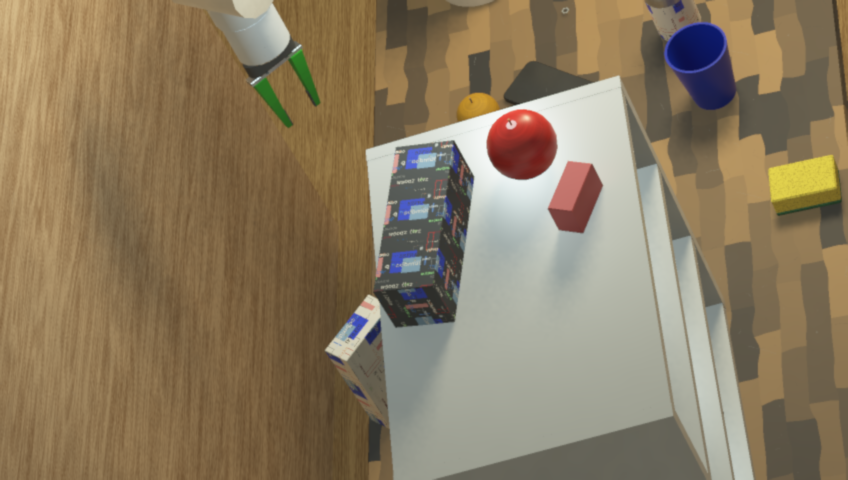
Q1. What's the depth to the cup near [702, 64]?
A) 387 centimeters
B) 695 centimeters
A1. A)

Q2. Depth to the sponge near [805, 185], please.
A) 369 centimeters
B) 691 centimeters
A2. A)

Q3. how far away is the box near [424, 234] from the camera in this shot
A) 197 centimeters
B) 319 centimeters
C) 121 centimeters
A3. B)

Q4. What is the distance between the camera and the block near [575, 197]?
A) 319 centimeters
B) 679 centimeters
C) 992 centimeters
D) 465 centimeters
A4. A)

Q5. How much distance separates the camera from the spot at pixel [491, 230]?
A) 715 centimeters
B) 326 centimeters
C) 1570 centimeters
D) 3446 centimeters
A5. B)

